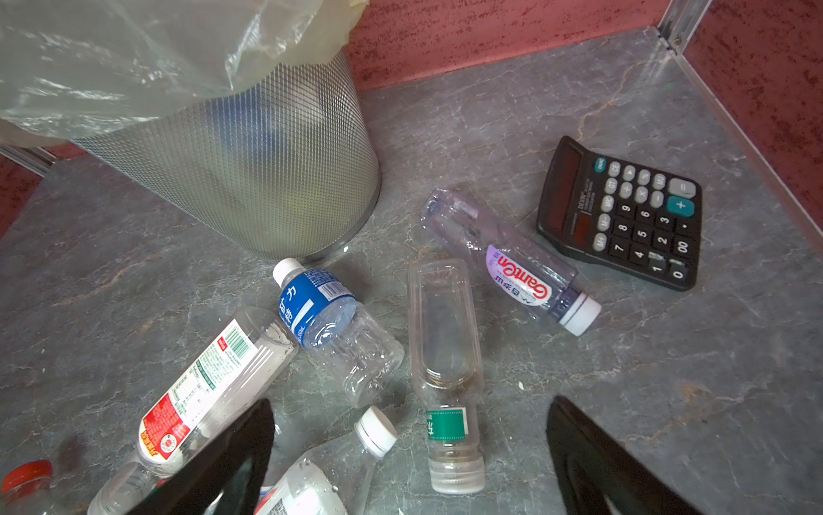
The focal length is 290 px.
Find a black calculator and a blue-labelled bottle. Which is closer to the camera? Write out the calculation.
Black calculator: at (621, 211), depth ≈ 28.2 cm
Blue-labelled bottle: at (347, 344), depth ≈ 25.2 cm
Compare the depths: 25.2 < 28.2
Answer: blue-labelled bottle
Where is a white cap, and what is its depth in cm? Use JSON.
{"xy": [375, 430], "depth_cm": 22.7}
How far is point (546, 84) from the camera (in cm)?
40.8
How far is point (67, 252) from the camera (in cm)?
46.1
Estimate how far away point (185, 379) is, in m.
0.25
